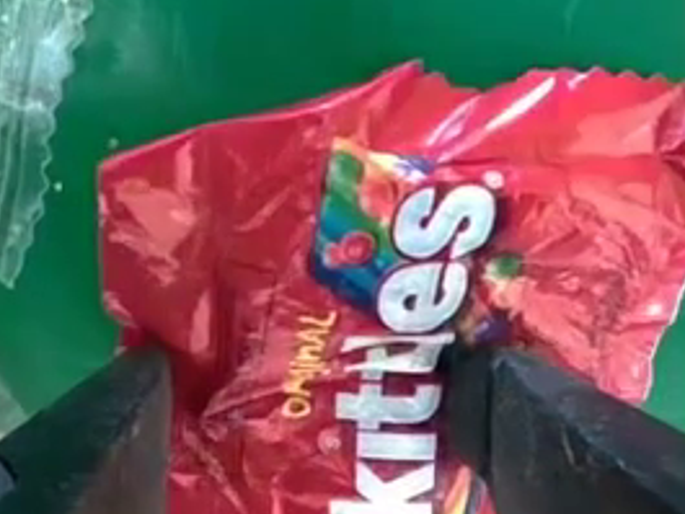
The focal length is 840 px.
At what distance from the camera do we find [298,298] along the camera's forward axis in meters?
0.104

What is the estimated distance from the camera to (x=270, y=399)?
0.106 metres

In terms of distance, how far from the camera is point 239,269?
0.103m

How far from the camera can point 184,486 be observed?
10.8 cm

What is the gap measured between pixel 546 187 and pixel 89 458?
0.204 feet

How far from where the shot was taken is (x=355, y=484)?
0.362 ft

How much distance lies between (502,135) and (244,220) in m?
0.033

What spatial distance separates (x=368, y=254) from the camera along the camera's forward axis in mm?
103

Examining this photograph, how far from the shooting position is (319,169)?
100 millimetres

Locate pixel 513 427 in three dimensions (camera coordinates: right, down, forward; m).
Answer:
(0.019, 0.019, 0.096)

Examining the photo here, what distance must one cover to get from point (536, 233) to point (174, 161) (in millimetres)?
45

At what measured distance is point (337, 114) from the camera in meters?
0.100

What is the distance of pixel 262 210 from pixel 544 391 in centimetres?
3.8

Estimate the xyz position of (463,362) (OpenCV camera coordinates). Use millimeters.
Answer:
(15, 13, 109)

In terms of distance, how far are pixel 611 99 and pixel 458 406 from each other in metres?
0.042

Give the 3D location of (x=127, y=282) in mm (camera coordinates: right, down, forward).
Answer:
(-27, 3, 102)

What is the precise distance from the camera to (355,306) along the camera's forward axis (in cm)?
10.5

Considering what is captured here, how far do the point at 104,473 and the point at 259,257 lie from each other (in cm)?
3.7
